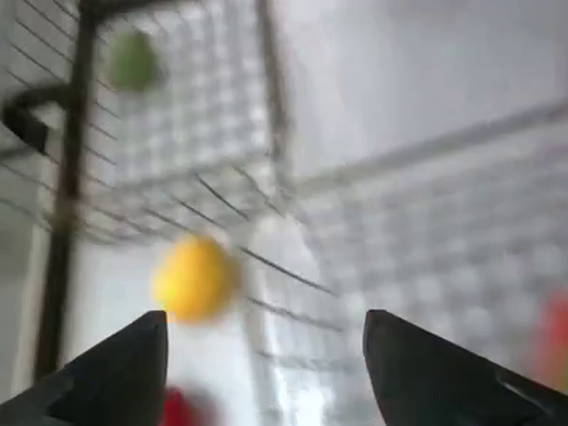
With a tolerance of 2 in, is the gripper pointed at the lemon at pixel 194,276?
No.
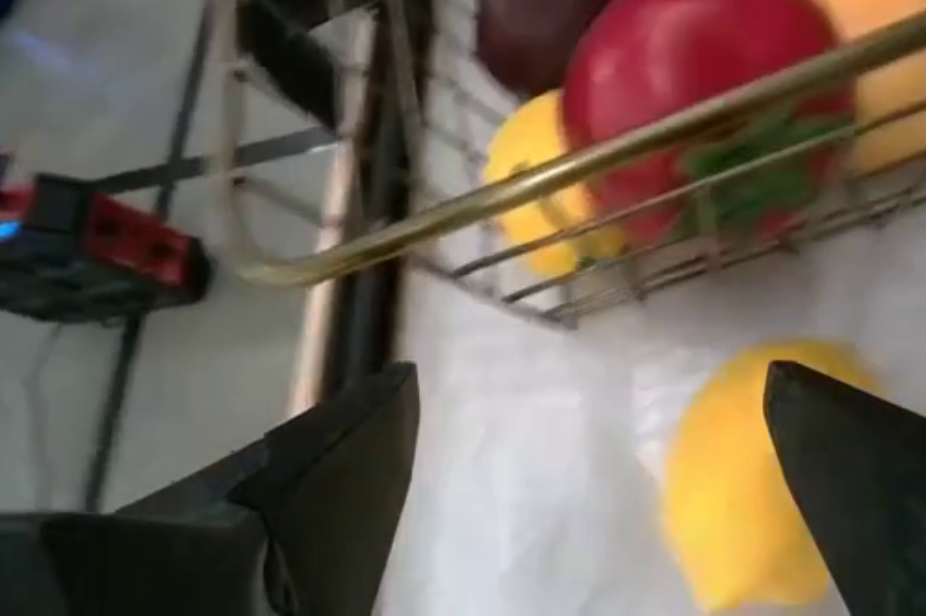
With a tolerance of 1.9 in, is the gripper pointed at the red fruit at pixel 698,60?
No.
